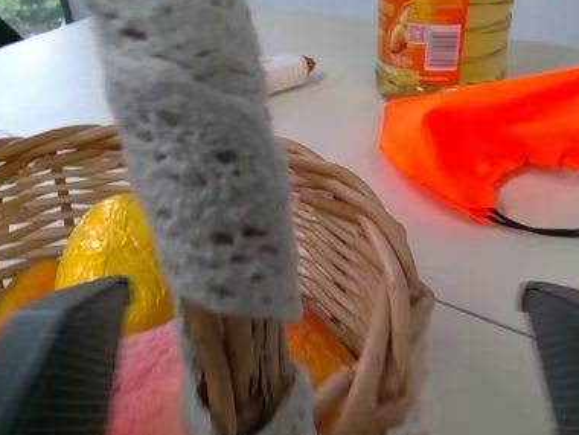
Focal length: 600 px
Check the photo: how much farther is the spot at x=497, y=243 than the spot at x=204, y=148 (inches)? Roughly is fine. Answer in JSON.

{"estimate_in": 10}

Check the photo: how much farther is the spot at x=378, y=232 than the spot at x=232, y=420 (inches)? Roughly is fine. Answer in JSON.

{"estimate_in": 4}

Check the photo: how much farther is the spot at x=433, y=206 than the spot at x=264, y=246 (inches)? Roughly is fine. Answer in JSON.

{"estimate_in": 11}

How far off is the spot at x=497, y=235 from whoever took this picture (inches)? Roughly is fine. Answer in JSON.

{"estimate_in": 13}

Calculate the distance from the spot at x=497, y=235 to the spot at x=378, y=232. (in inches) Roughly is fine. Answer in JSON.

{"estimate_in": 7}

